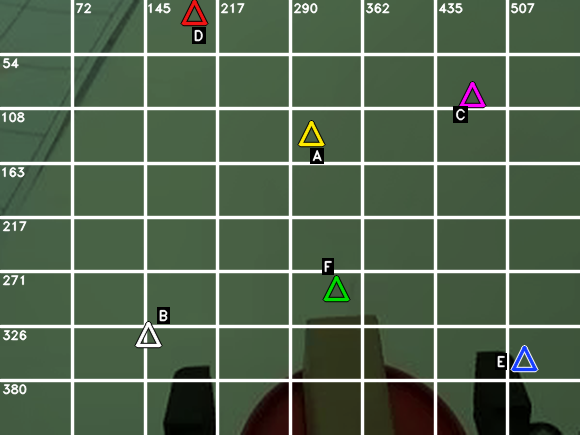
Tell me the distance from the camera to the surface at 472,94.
295 mm
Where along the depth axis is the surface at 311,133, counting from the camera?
282 mm
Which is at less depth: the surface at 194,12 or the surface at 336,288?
the surface at 336,288
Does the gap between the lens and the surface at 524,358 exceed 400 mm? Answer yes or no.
no
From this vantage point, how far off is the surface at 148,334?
236 mm
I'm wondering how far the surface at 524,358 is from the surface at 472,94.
110 mm
